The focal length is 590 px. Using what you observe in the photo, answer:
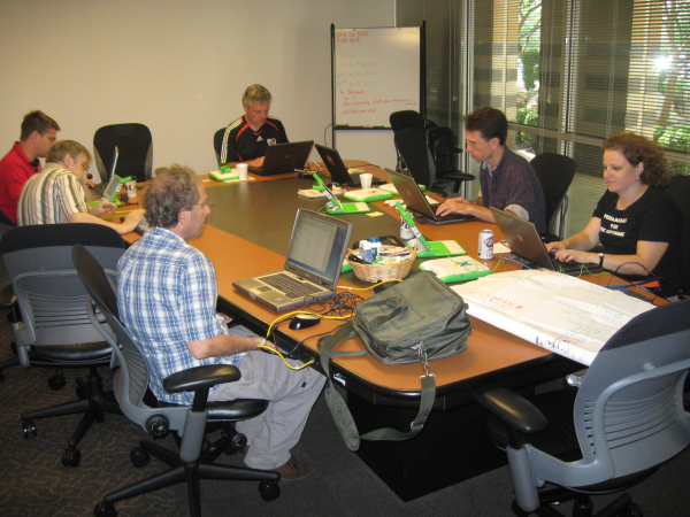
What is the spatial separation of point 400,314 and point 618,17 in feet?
10.1

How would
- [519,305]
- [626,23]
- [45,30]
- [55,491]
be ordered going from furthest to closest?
[45,30] → [626,23] → [55,491] → [519,305]

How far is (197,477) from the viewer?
6.84 ft

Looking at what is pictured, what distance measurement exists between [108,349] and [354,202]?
64.4 inches

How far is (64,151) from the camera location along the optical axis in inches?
120

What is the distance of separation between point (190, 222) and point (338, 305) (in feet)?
1.92

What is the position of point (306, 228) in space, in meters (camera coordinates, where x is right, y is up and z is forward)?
(-0.15, 0.12, 2.28)

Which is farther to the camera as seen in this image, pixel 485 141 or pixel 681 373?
pixel 485 141

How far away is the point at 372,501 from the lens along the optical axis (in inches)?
84.9

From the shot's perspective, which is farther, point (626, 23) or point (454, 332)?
point (626, 23)

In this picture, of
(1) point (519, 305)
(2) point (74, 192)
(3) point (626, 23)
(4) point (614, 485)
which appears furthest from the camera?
(3) point (626, 23)

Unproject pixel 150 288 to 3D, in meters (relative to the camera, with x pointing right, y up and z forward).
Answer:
(-0.60, -0.09, 1.82)

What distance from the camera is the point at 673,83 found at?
3436 mm

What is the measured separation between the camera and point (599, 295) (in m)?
1.87

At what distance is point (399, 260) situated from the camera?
7.40ft

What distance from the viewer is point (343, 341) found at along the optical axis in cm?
183

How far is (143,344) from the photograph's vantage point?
1.92m

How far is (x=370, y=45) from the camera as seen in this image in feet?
20.0

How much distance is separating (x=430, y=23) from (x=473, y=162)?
1.52 meters

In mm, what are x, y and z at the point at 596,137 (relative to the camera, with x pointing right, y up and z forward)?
(1724, 832, 4059)

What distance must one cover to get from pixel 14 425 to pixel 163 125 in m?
3.82

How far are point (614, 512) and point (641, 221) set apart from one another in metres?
1.17

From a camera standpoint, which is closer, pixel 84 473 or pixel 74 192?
pixel 84 473
